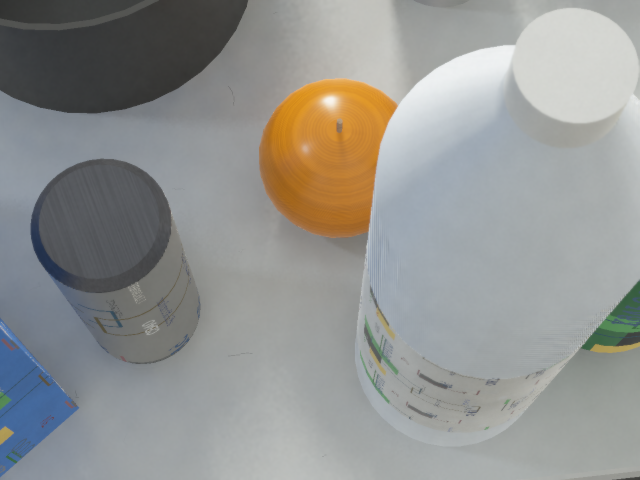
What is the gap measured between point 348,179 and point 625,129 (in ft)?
0.775

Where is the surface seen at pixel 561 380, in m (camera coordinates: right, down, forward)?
(0.112, 0.065, 0.597)

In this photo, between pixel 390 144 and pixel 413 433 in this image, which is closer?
pixel 390 144

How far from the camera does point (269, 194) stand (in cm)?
58.7

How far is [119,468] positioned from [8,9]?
0.240m

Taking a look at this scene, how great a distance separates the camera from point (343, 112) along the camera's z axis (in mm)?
565

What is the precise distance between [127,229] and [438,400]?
13.5 centimetres

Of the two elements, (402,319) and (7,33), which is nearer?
(402,319)

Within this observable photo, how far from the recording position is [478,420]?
52.0 centimetres

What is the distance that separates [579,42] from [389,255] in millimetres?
104

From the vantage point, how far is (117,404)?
0.593 metres

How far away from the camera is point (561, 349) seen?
0.413 metres

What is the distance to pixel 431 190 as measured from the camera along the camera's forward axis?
0.354 meters

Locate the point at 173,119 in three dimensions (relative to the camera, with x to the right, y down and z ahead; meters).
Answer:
(-0.073, -0.060, 0.637)

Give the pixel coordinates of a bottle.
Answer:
[500, 227]

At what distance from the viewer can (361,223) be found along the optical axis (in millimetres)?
577

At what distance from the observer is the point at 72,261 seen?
1.556 feet

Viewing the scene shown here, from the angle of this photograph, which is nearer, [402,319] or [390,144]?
[390,144]
